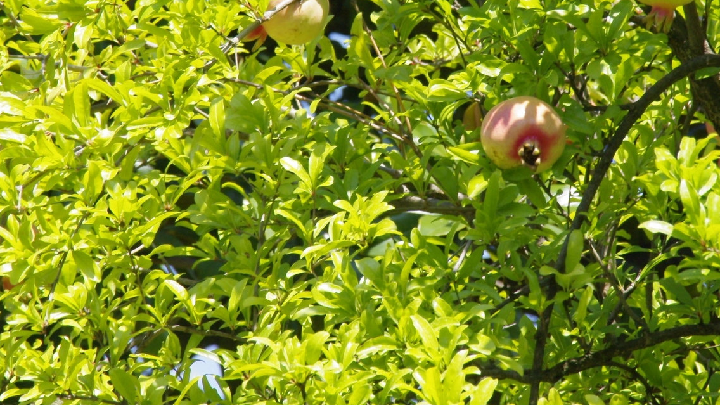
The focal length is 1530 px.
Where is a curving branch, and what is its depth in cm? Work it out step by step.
Location: (630, 123)
Edges: (556, 267), (704, 53)
Apparent size = sqrt((704 - 556)**2 + (267 - 53)**2) = 260 px
True size ~ 25.1 cm
Distance = focal length * true size / apparent size = 1530 * 25.1 / 260 = 147.7 cm
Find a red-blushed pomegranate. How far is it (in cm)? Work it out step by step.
Location: (523, 134)
Edges: (482, 130), (565, 137)
Apparent size = sqrt((565 - 482)**2 + (137 - 130)**2) = 83 px
True size ~ 7.8 cm
Distance = focal length * true size / apparent size = 1530 * 7.8 / 83 = 143.8 cm
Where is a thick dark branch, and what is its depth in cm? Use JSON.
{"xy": [627, 350], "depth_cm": 147.5}
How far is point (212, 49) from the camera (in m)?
1.43
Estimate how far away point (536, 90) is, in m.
1.47
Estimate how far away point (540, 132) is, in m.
1.41
